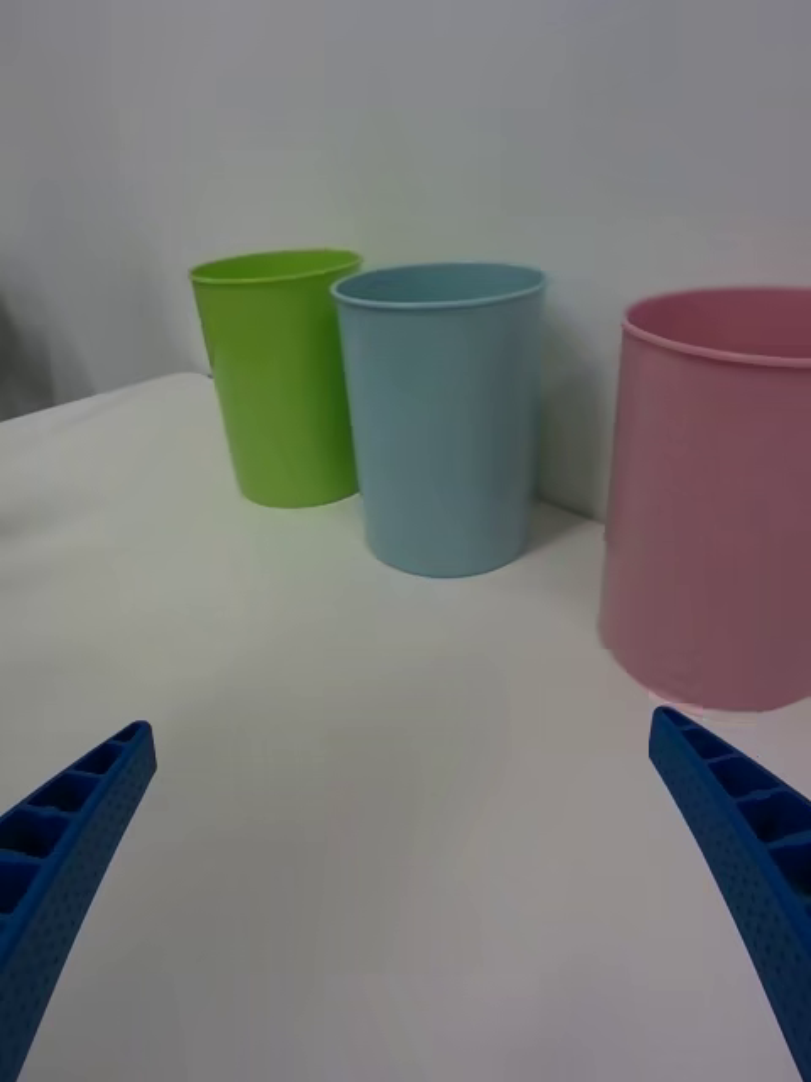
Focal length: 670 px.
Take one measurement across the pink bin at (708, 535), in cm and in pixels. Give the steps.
Physical size ≈ 26.2 cm
Edges: (705, 291), (705, 705)
Apparent size = 705 - 291 = 414 px
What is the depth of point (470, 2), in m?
0.500
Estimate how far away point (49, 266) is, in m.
1.371
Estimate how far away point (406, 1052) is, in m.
0.266
